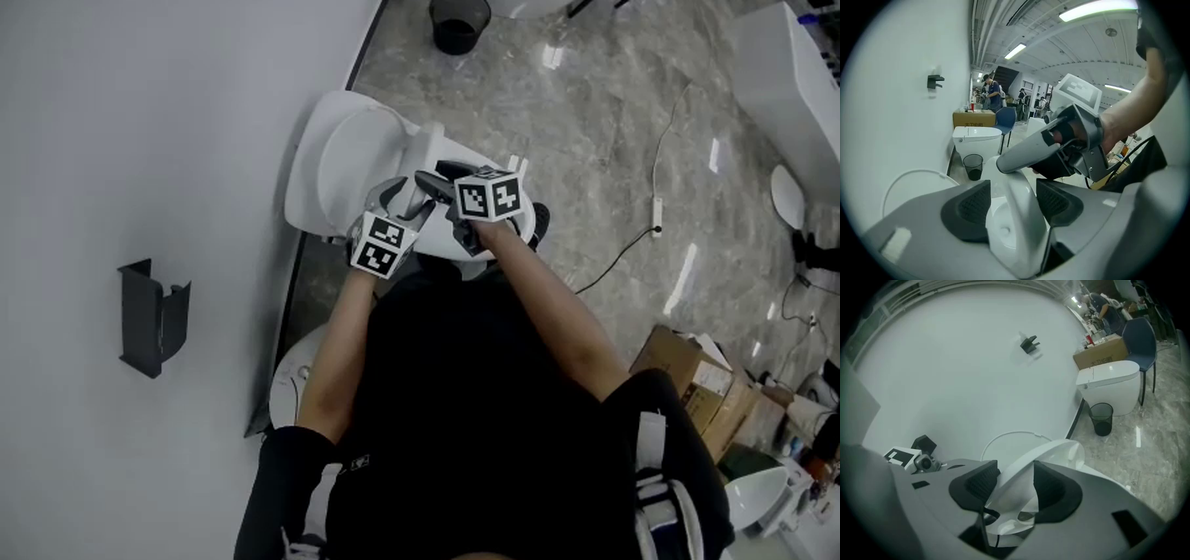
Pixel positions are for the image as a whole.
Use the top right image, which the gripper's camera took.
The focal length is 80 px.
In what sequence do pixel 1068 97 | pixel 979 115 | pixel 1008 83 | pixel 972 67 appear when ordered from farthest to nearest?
pixel 1008 83 → pixel 972 67 → pixel 979 115 → pixel 1068 97

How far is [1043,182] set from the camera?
0.06 metres

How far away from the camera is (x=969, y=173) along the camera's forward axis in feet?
2.84

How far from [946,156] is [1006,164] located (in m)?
1.17

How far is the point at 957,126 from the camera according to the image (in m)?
1.34

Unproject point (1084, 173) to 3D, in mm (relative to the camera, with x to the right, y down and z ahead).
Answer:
(120, 59, 111)

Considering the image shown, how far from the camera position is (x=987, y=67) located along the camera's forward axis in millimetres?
3310

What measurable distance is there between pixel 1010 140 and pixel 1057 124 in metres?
2.02

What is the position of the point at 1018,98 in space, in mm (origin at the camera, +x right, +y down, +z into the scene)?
(180, -2015, 3882)

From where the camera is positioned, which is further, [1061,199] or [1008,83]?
[1008,83]

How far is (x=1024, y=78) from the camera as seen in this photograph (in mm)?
3955

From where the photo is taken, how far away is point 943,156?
802 millimetres

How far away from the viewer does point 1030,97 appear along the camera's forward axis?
4.48 meters

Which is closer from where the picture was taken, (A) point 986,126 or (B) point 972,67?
(A) point 986,126

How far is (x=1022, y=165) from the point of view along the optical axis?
4.29 inches

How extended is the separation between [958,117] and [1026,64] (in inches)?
152.96

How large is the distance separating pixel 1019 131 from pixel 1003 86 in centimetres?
339.7
